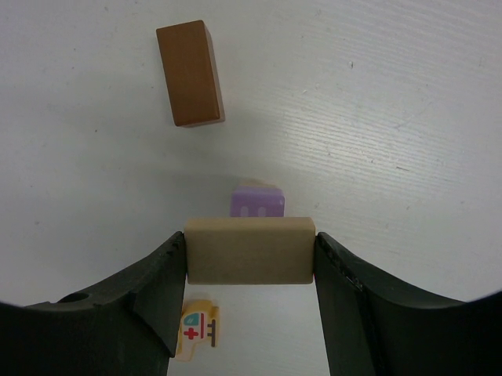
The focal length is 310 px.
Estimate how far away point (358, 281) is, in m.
0.086
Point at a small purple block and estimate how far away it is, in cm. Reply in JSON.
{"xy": [258, 202], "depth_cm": 18.5}
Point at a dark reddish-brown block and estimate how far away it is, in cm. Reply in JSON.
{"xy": [189, 73], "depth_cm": 18.8}
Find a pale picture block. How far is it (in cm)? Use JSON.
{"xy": [196, 329], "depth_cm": 23.2}
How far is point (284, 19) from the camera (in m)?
0.208
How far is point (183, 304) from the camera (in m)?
0.243
